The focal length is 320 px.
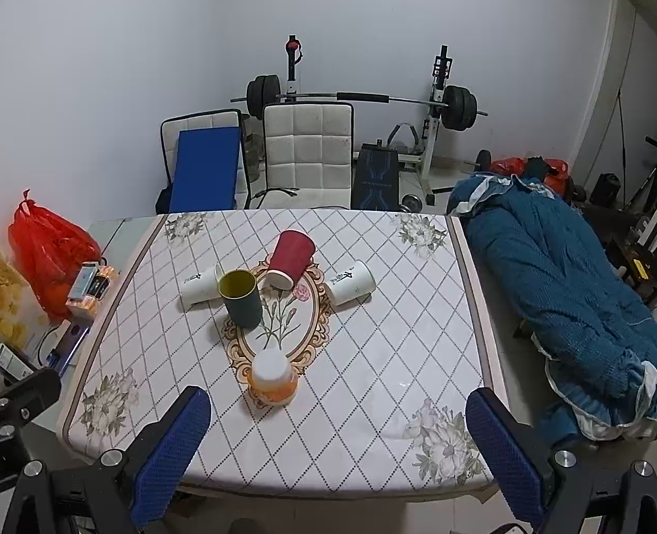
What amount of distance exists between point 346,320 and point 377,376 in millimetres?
132

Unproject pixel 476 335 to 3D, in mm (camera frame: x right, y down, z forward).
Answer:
(302, 135, 598)

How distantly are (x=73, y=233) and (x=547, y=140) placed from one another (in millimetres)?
3191

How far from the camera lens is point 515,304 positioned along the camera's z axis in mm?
1226

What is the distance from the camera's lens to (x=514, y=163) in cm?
213.0

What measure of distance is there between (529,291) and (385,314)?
2.970 feet

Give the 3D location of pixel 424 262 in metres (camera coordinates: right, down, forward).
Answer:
(0.227, -0.012, 0.743)

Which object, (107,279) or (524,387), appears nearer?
(107,279)

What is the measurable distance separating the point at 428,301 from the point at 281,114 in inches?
41.87

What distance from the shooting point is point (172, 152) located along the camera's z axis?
135.5 centimetres

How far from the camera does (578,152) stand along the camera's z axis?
7.173ft

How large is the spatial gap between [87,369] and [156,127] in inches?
45.05

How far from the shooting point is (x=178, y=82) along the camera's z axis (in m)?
1.330

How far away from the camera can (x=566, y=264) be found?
1.224 m

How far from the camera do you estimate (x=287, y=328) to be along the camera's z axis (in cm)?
61.5

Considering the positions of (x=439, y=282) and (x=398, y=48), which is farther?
(x=398, y=48)

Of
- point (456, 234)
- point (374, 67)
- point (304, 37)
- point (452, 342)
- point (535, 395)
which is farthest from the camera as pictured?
point (374, 67)

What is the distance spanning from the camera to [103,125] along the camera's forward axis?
2.850ft

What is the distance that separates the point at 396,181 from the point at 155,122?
147.4 centimetres

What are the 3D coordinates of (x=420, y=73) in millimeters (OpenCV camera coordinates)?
(647, -1419, 1970)

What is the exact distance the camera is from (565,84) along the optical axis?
178.5cm

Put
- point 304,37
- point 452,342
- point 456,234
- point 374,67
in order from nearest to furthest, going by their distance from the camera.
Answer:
point 452,342, point 456,234, point 304,37, point 374,67
